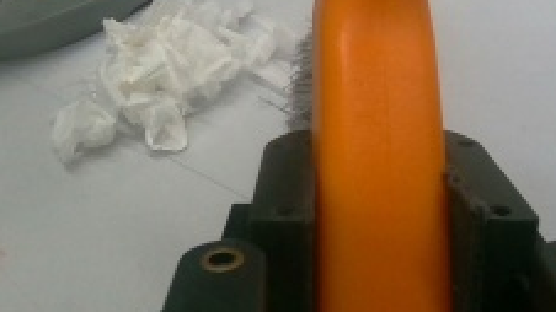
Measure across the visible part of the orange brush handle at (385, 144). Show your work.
True size: about 2.1 cm
Edges: (316, 144), (441, 144)
Size in pixels = 441 - 316 = 125 px
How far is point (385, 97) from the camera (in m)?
0.091
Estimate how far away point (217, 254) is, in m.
0.071
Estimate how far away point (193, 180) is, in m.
0.268
